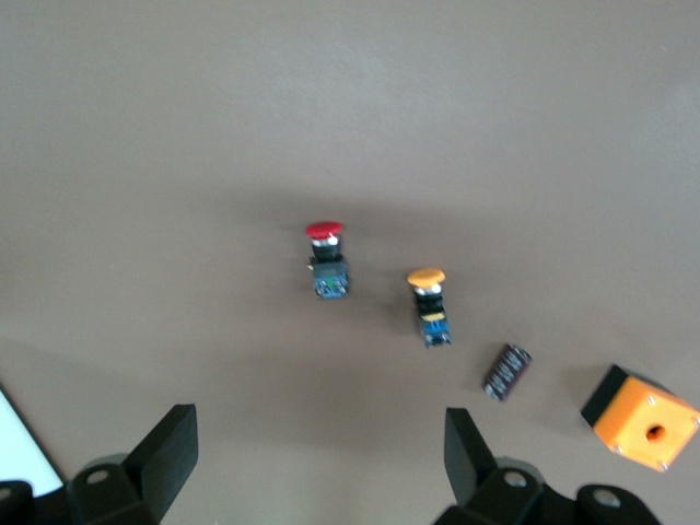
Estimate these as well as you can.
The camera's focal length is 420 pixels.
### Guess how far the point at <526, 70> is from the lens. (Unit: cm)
40.8 centimeters

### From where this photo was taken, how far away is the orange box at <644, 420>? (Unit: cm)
44.6 centimeters

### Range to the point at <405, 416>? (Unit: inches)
20.4 inches

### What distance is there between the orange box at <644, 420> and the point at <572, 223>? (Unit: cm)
22.3 centimeters

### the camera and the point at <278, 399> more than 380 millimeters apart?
Yes

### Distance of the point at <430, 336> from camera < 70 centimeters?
Yes

